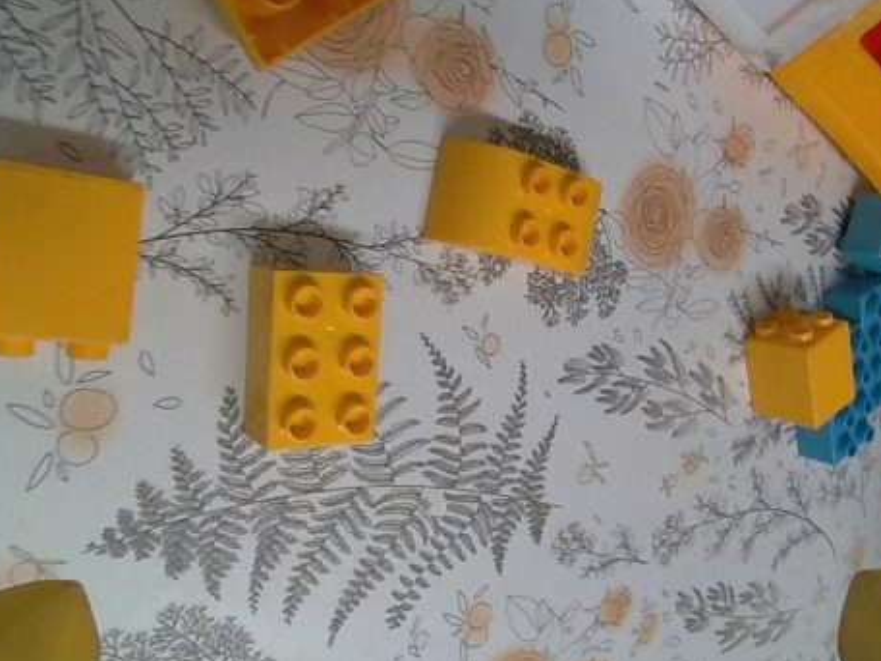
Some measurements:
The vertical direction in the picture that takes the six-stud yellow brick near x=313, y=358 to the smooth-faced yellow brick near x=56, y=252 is up.
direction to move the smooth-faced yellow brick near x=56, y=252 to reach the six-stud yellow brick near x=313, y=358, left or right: right
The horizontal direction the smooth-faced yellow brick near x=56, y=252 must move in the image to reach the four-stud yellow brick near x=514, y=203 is right.
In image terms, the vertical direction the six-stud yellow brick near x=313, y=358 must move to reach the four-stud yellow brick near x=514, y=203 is up.
